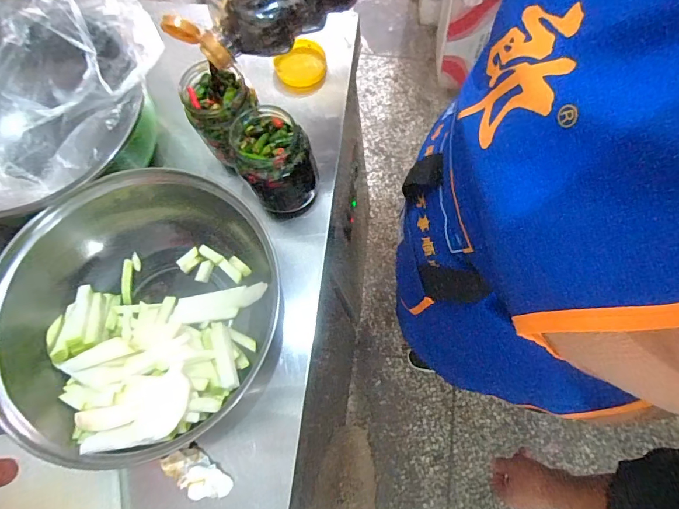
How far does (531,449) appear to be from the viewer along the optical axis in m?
1.111

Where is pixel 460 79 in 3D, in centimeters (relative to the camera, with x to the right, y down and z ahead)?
(43.4, -62.4, 143.9)

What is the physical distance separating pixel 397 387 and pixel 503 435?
1.051ft

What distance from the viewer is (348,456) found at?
114.7cm

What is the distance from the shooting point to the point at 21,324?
19.06 inches

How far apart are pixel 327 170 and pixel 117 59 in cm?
25.8

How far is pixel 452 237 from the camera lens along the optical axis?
0.362m

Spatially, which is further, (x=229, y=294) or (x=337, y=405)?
(x=337, y=405)

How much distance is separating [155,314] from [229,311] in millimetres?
72

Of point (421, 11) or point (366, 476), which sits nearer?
point (366, 476)

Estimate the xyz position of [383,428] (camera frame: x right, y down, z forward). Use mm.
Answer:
(127, 488, 1164)

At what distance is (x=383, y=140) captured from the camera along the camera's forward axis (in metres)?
1.470

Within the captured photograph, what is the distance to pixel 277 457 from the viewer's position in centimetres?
43.8

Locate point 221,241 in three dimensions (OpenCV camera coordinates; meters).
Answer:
(-0.134, -0.015, 0.498)

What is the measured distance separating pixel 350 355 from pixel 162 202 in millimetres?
868

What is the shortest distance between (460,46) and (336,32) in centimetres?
94.6

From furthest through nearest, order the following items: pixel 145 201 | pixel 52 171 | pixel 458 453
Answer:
pixel 458 453 > pixel 52 171 > pixel 145 201

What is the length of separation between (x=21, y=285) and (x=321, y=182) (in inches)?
13.99

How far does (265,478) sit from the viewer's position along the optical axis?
1.404ft

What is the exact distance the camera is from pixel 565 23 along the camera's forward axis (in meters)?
0.180

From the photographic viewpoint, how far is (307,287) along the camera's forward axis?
50.9 centimetres

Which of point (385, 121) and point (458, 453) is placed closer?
point (458, 453)

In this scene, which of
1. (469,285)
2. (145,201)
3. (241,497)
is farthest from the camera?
(145,201)
